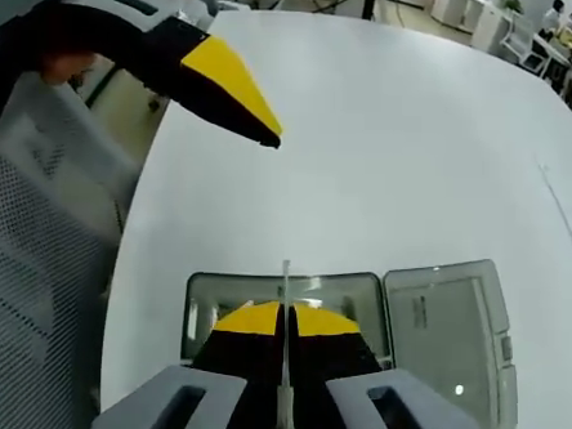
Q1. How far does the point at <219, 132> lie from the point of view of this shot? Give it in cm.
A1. 27.7

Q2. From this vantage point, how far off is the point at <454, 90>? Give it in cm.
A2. 37.3

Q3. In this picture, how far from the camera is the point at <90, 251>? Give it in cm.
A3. 19.9

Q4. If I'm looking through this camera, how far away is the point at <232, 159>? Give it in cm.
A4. 25.7

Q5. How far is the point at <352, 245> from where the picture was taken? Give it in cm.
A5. 21.8

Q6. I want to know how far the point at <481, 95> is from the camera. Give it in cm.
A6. 38.2

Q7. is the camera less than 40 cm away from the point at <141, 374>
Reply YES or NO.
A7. YES

